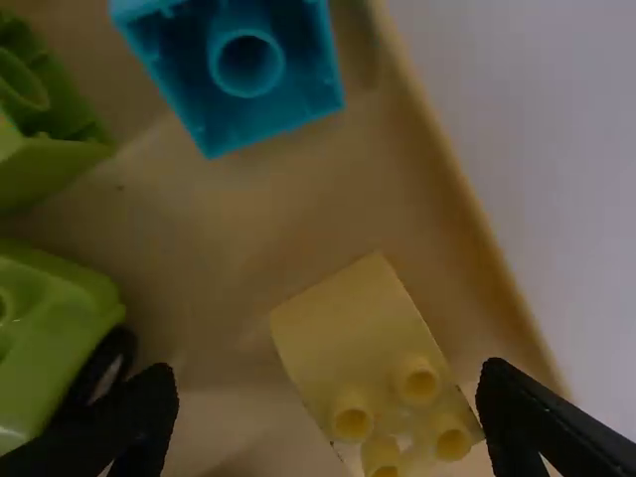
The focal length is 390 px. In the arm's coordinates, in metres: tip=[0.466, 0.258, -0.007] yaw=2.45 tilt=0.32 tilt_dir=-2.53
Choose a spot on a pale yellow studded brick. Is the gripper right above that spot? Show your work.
Pale yellow studded brick: pixel (347, 324)
Going straight down, the gripper lands at: (328, 383)
Offset right in the image ≈ 0.005 m
Offset up in the image ≈ 0.014 m
Image right, in the arm's axes = (cos(yaw), sin(yaw)) = (cos(2.45), sin(2.45)) = (-0.770, 0.638)
Image up, in the arm's axes = (-sin(yaw), cos(yaw)) = (-0.638, -0.770)
Move = offset right * image right + offset up * image up = 0.005 * (-0.770, 0.638) + 0.014 * (-0.638, -0.770) = (-0.013, -0.008) m
Goal = tip + move = (0.466, 0.258) + (-0.013, -0.008) = (0.453, 0.250) m
Distance to move = sqrt((-0.013)^2 + (-0.008)^2) = 0.015 m
Lined up (within 0.02 m)? 0.015 < 0.02, so yes
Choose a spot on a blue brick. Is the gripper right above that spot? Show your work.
Blue brick: pixel (243, 71)
Going straight down, the gripper lands at: (328, 383)
Offset right in the image ≈ -0.016 m
Offset up in the image ≈ 0.071 m
Image right, in the arm's axes = (cos(yaw), sin(yaw)) = (cos(2.45), sin(2.45)) = (-0.770, 0.638)
Image up, in the arm's axes = (-sin(yaw), cos(yaw)) = (-0.638, -0.770)
Move = offset right * image right + offset up * image up = -0.016 * (-0.770, 0.638) + 0.071 * (-0.638, -0.770) = (-0.033, -0.065) m
Goal = tip + move = (0.466, 0.258) + (-0.033, -0.065) = (0.433, 0.193) m
Distance to move = sqrt((-0.033)^2 + (-0.065)^2) = 0.073 m
Lined up (within 0.02 m)? 0.073 >= 0.02, so no
